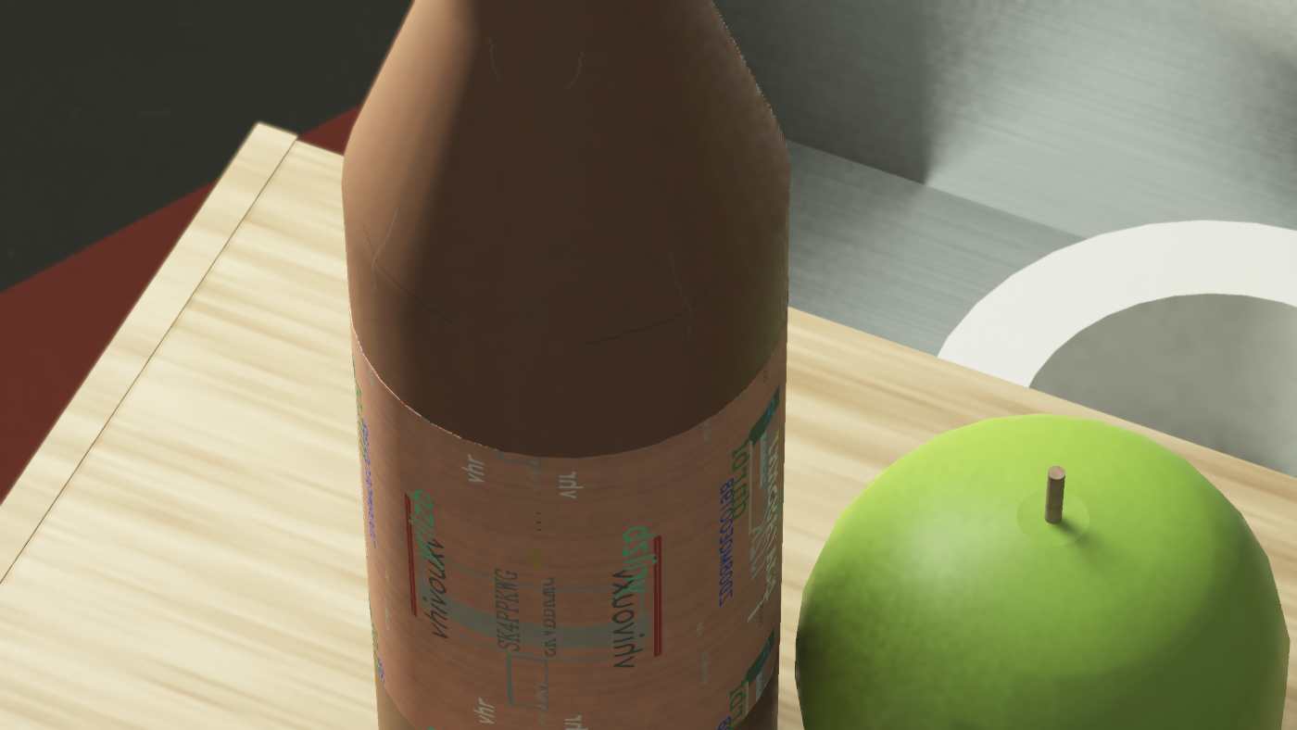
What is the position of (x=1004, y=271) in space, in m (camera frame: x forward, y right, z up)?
(1.093, 0.069, 0.018)

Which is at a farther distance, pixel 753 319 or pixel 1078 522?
pixel 1078 522

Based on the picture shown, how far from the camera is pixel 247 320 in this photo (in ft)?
2.998

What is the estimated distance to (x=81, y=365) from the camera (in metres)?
1.616

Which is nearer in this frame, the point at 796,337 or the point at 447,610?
the point at 447,610

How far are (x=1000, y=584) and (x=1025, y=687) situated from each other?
0.015 meters

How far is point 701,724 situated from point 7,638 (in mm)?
128

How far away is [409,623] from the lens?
2.598 ft

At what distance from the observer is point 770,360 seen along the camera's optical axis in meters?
0.759

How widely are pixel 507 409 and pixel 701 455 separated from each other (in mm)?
31

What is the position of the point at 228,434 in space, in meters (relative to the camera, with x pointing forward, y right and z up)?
(0.898, -0.067, -0.011)

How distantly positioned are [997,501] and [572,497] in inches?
3.11

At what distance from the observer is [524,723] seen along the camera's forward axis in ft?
2.602

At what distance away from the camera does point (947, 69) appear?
1.080m

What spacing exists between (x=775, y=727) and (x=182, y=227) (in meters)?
0.836

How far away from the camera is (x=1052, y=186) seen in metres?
1.092

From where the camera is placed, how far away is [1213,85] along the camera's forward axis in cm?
105.2

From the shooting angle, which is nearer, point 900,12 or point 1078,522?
point 1078,522

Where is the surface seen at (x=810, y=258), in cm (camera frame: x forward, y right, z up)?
(109.5, 3.2, 2.1)

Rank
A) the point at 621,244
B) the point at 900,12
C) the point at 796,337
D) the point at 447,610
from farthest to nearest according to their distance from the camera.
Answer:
the point at 900,12 > the point at 796,337 > the point at 447,610 > the point at 621,244

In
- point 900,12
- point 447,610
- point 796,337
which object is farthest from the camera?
point 900,12

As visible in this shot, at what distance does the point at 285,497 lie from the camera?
35.04 inches

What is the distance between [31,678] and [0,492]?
0.725m
